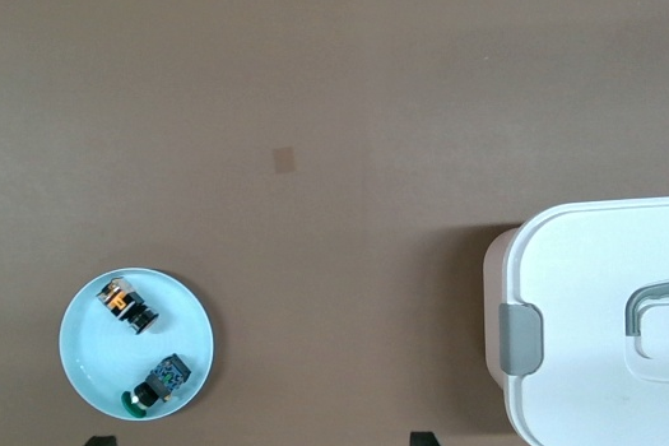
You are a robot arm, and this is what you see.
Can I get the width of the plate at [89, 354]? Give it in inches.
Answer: About 7.5 in.
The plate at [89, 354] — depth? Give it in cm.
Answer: About 61.1 cm.
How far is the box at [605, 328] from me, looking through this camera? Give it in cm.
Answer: About 44.2 cm.
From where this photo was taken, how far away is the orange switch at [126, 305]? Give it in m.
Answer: About 0.570 m.
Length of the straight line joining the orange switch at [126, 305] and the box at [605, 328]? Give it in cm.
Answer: About 49.3 cm.
